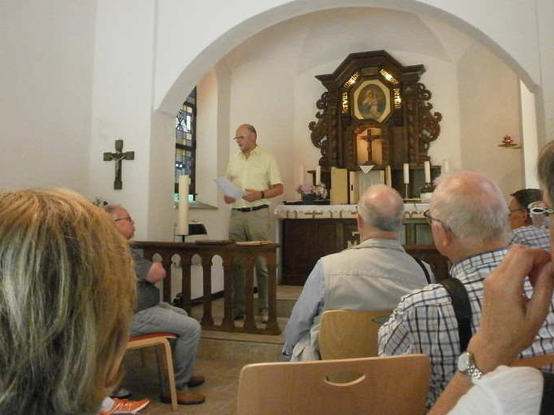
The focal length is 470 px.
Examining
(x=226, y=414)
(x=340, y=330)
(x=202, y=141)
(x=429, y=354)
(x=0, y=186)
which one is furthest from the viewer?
(x=202, y=141)

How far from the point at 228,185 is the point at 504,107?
3.98 meters

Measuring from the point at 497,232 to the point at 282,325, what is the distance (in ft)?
10.1

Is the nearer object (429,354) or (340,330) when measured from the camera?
(429,354)

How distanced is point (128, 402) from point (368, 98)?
235 inches

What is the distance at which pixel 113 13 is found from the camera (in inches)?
182

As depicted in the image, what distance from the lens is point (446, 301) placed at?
1339 millimetres

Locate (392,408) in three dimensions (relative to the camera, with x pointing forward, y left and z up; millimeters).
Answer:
(1159, -284, -495)

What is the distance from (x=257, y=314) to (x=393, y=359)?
3688 mm

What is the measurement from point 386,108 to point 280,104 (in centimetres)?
166

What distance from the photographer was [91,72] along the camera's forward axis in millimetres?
4580

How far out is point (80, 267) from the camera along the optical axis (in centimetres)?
64

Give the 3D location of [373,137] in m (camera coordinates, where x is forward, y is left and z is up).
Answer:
(7.20, -1.47, 1.06)

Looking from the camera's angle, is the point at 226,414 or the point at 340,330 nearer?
the point at 340,330

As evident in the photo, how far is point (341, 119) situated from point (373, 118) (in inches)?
19.3

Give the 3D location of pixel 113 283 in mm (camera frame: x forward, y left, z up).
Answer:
(682, 233, -109)

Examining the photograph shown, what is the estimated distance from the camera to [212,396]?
3.13 m

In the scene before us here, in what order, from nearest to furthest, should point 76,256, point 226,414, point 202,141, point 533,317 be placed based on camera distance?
1. point 76,256
2. point 533,317
3. point 226,414
4. point 202,141

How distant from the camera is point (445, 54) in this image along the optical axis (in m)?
7.04

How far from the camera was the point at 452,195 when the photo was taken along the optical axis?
1.62 metres

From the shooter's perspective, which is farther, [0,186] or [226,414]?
[0,186]

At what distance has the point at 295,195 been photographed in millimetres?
7495

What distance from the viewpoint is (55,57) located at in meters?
4.13
